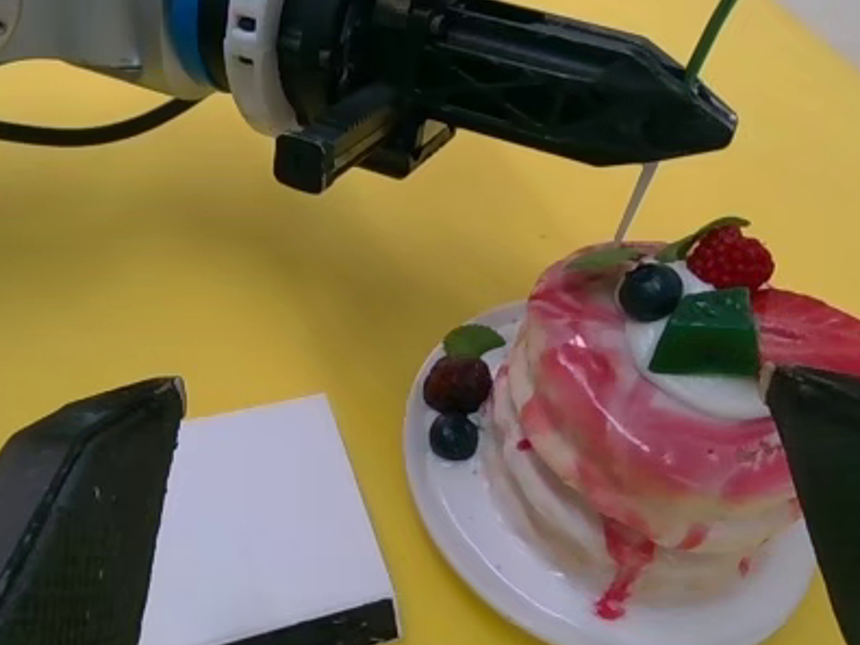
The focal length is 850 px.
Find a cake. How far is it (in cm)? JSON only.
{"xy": [630, 448], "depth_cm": 18.7}
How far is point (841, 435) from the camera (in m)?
0.09
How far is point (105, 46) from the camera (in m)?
0.23
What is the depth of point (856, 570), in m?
0.08
